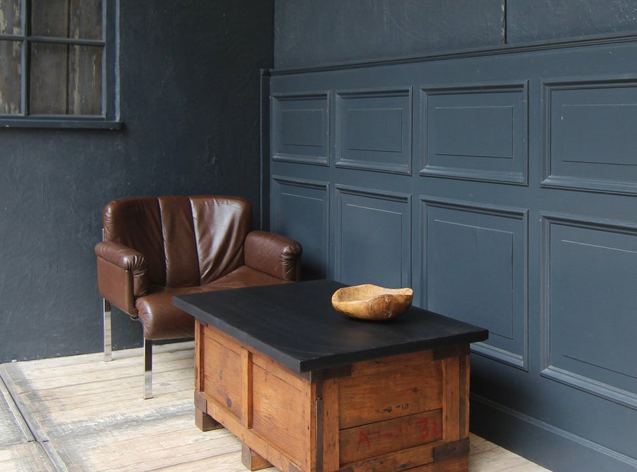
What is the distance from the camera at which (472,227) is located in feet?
10.8

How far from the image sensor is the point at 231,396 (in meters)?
3.08

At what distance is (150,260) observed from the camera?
426 centimetres

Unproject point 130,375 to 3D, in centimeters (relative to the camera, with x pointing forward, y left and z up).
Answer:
(414, 94, -70)

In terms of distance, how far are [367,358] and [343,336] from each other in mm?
180

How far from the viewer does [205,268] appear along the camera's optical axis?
438 centimetres

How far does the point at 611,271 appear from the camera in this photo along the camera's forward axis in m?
2.71

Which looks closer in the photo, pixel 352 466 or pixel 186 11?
pixel 352 466

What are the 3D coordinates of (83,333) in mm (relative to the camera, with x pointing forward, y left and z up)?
(4500, 1274, -525)

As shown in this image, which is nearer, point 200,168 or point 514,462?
point 514,462

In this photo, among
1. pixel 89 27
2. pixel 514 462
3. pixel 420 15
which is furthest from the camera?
pixel 89 27

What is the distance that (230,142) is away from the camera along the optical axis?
191 inches

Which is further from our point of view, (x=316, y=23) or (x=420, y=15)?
(x=316, y=23)

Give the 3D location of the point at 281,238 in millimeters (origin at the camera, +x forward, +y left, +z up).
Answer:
(4220, 189, -13)

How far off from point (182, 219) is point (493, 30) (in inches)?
78.2

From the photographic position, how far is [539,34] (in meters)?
3.02

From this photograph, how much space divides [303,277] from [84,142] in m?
1.40

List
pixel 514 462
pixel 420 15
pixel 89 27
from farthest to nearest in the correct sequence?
pixel 89 27
pixel 420 15
pixel 514 462

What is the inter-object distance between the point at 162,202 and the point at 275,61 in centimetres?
119

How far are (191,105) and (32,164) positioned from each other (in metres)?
0.94

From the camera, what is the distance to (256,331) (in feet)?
9.12

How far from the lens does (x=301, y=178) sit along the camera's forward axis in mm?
4583

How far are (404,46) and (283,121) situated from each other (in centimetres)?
119
